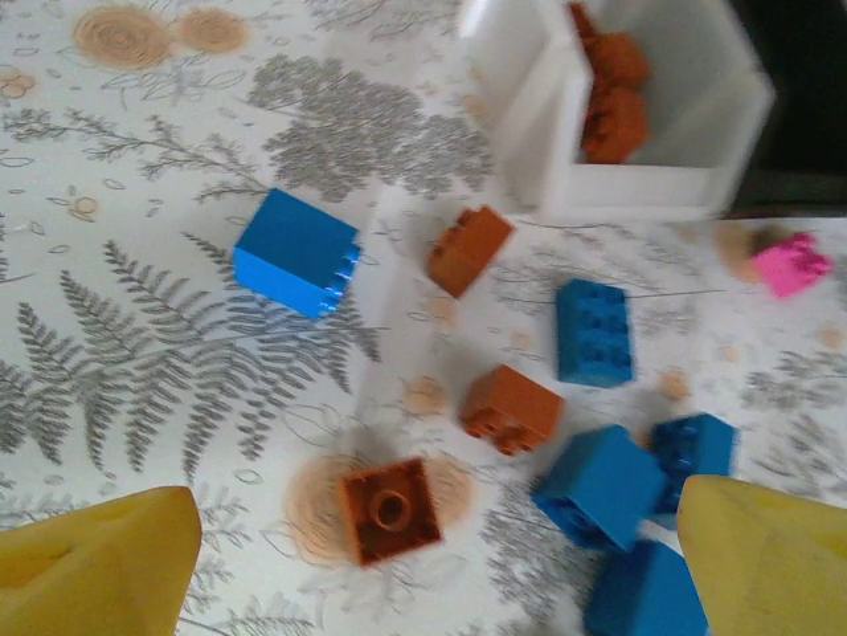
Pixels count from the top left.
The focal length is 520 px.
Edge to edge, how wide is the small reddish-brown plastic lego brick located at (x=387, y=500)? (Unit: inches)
1.3 in
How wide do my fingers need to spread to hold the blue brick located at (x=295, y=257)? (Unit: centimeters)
4.3 cm
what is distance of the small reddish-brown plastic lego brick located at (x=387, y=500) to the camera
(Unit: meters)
0.187 m
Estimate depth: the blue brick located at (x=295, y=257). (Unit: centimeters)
19.7 cm
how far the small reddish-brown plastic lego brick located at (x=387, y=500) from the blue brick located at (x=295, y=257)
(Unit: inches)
3.8 in
